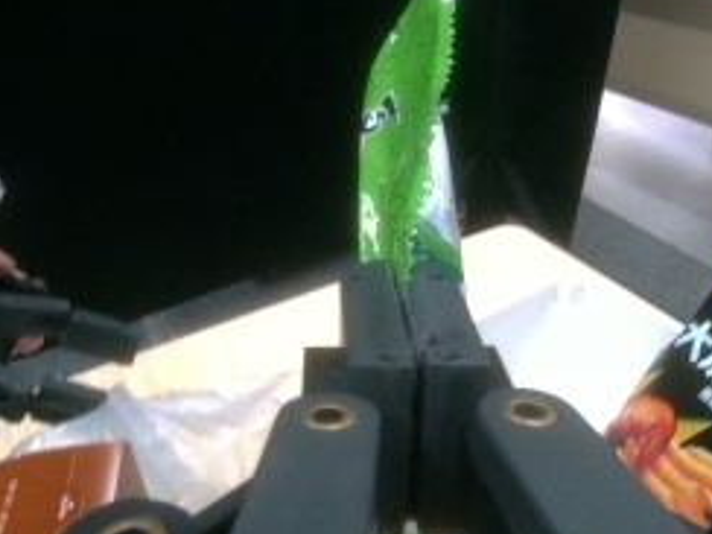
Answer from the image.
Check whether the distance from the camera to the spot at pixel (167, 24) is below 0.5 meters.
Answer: nope
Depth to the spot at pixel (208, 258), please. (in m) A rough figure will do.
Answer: 1.4 meters
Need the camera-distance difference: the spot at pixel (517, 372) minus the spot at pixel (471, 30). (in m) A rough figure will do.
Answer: -0.9 meters
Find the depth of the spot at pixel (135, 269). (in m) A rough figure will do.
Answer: 1.4 meters
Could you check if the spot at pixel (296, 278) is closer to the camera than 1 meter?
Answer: nope
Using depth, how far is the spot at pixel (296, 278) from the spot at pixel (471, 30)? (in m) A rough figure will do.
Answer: 0.7 meters
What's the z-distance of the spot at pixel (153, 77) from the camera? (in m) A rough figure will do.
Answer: 1.2 meters
